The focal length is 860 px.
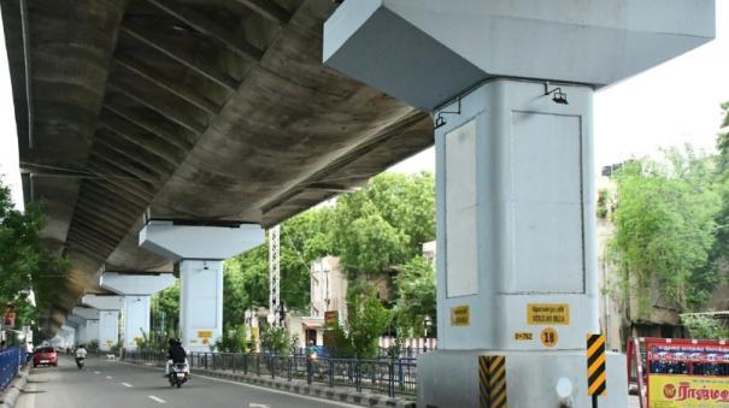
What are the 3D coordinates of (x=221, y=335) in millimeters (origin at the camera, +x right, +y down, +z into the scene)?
(-7648, 7006, 46031)

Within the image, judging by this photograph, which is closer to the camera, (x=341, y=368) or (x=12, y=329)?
(x=341, y=368)

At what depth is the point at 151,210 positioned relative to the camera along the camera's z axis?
41438 mm

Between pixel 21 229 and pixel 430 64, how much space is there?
24.1 meters

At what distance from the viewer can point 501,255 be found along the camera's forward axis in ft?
44.0

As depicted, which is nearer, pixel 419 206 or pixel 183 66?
pixel 183 66

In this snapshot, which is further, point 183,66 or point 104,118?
point 104,118

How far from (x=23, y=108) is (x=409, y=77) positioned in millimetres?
17253

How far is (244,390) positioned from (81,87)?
10177 mm

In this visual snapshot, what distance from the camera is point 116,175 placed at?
38.3 meters

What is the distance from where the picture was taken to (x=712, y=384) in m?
14.5

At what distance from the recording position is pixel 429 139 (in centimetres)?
3225

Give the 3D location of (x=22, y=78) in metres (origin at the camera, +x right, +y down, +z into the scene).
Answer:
(-9.54, -3.49, 24.06)

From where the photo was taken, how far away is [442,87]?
47.6 feet

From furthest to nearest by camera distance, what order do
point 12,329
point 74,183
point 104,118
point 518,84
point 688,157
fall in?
point 12,329
point 688,157
point 74,183
point 104,118
point 518,84

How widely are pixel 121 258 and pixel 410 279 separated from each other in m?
23.2

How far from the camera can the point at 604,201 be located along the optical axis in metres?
54.2

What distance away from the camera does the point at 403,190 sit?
6750 centimetres

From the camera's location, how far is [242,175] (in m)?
32.2

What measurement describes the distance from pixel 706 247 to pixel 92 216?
35.7 meters

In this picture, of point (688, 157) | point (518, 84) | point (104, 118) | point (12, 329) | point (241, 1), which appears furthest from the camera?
point (12, 329)

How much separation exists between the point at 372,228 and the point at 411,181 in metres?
5.55

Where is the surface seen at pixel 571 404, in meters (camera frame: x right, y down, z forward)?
(3.15, 3.05, 13.10)
